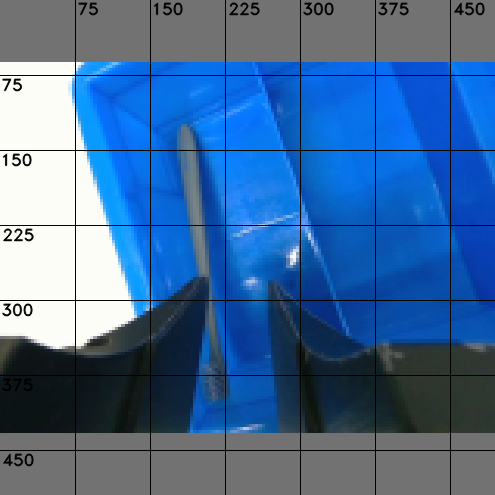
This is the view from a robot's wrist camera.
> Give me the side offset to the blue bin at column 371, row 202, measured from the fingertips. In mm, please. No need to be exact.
right: 86 mm
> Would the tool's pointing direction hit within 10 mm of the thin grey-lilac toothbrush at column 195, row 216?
no
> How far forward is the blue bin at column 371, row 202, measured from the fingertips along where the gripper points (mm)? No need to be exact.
~70 mm
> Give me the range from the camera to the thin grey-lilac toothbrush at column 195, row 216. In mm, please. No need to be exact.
~200 mm
